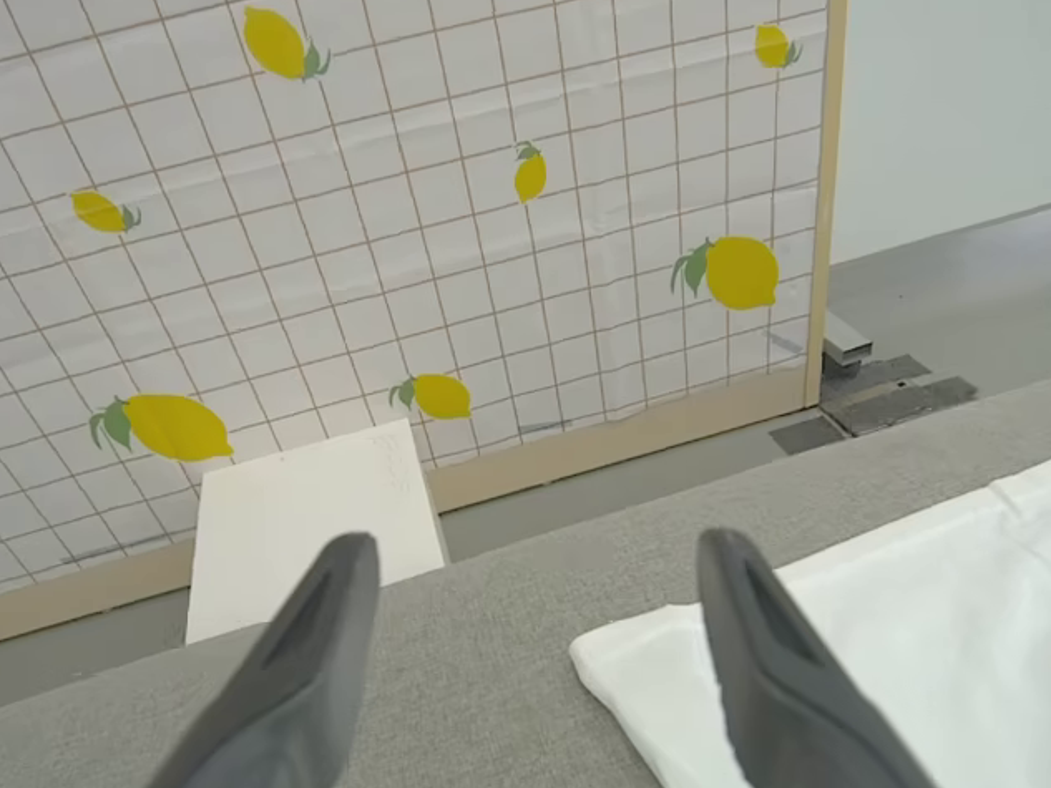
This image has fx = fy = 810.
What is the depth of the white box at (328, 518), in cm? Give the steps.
True size ≈ 21.5 cm
Endpoints: (195, 559), (427, 489)
Size in pixels = √((427 − 195)² + (559 − 489)²) = 242 px
Depth = focal length × true size ÷ size in pixels = 810 × 21.5 ÷ 242 = 72.0 cm
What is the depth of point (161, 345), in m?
0.72
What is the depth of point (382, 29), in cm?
61.6
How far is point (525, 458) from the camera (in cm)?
89.7
